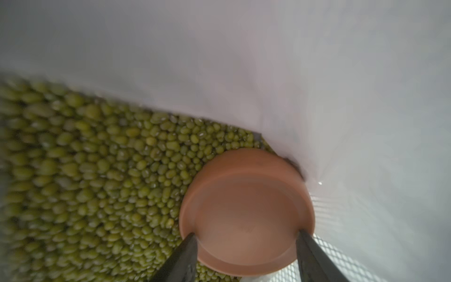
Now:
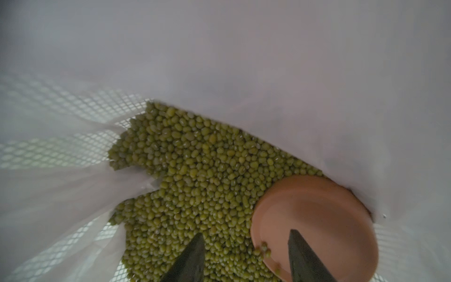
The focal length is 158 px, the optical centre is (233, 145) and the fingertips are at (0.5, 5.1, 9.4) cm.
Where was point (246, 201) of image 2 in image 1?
[168, 194]
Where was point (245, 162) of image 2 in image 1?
[159, 142]
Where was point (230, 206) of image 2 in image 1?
[148, 202]
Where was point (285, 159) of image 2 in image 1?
[214, 133]
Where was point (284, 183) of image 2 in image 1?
[216, 164]
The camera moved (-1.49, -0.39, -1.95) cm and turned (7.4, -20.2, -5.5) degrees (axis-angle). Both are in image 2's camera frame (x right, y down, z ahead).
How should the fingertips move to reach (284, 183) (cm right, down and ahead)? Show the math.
Match in image 1: (216, 164)
Lens distortion: small
Without the rotation = (216, 164) rotated by (-7.4, 20.2, 5.5) degrees = (270, 187)
Parallax in x = 270 - 284 = -14 px
Pixels from centre = 270 - 233 = 37 px
Depth = (focal length * move right - pixels from centre * move ahead) / parallax = (158 * (-1.49) - 37 * (-1.95)) / (-14) = (-235.42 - (-72.15)) / (-14) = -163.27 / (-14) = 11.7 cm
Right of the camera: about 3.7 cm
Down from the camera: about 2.6 cm
From the fingertips = (right, down, depth) - fingertips = (3.7, 2.6, 11.7) - (0.5, 5.1, 9.4) = (3.2, -2.5, 2.3) cm
Between the fingers? no
